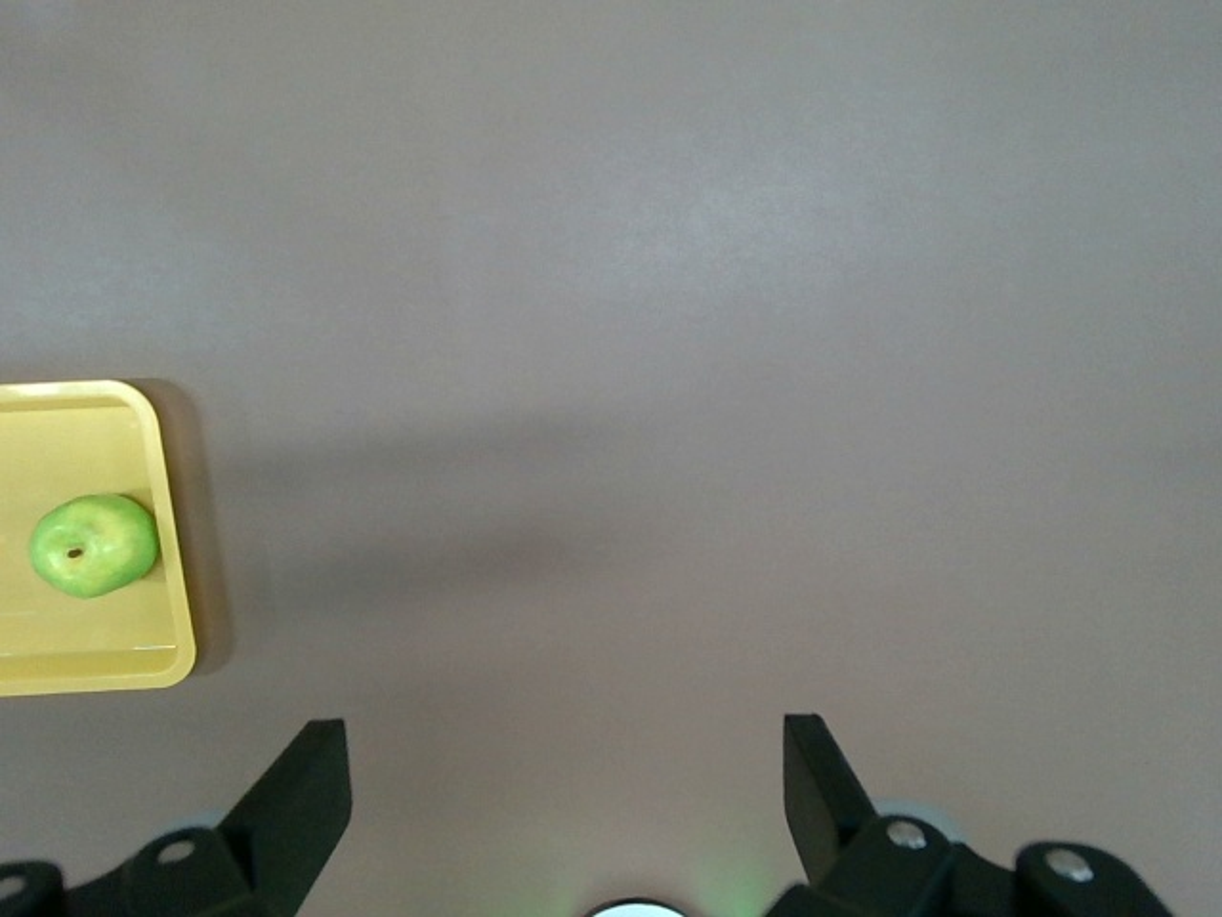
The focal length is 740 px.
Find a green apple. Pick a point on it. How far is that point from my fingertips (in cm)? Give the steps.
Where the fingertips would meet: at (567, 730), depth ~ 16.4 cm
Green apple: at (96, 545), depth ~ 56.2 cm
Forward = object depth - fingertip depth = 56.2 - 16.4 = 39.8 cm
Right of the fingertips ~ -38.8 cm
Down from the fingertips ~ 0.5 cm
Straight-line distance = sqrt(forward**2 + right**2 + down**2) = sqrt(39.8**2 + (-38.8)**2 + 0.5**2) = 55.6 cm
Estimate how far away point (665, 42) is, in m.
0.557
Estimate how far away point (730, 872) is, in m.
0.695
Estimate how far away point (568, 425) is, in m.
0.614
